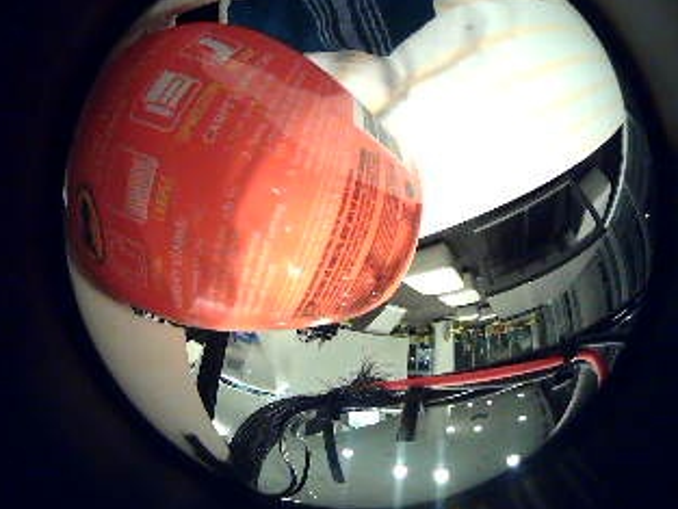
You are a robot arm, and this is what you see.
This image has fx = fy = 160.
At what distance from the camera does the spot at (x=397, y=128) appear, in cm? 16.9 centimetres.
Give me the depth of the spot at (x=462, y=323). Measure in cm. 336.4 centimetres.
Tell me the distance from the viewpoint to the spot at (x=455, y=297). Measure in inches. 82.9 inches.
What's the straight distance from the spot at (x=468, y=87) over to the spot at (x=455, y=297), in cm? 271.6 centimetres.
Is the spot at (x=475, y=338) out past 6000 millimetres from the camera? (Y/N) N.
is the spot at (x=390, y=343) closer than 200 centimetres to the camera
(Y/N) N.
